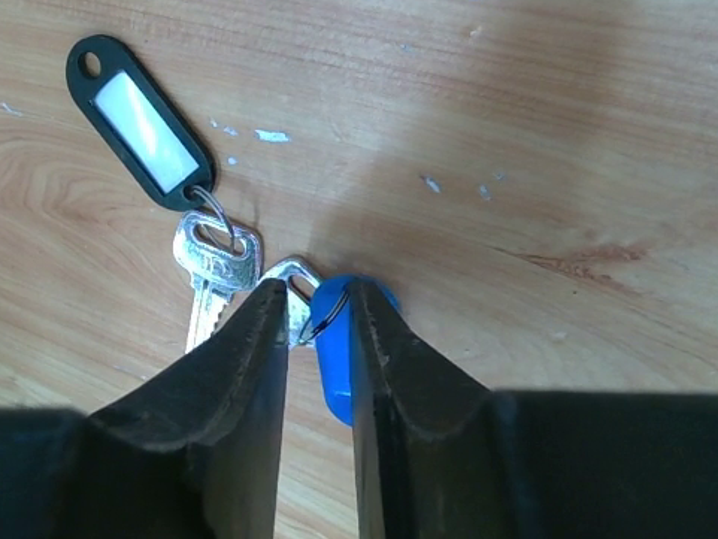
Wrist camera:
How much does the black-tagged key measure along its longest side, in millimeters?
48
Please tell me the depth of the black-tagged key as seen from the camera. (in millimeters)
156
